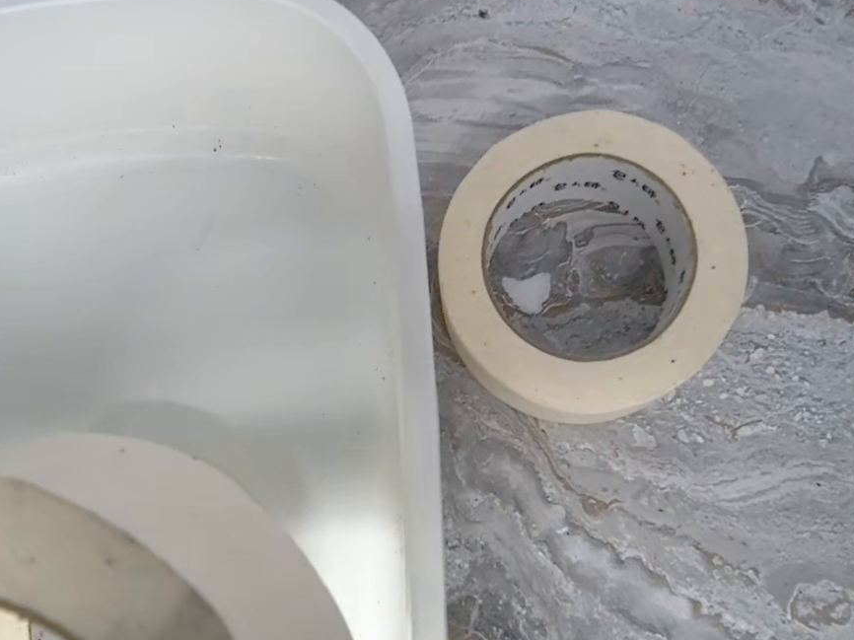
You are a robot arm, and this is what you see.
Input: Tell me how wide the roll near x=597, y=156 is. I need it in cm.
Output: 12.2 cm.
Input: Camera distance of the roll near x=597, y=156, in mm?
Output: 277 mm.
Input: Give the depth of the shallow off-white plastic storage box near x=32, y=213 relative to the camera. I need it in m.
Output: 0.356 m.
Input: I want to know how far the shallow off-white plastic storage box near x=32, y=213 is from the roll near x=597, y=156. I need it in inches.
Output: 11.2 in.
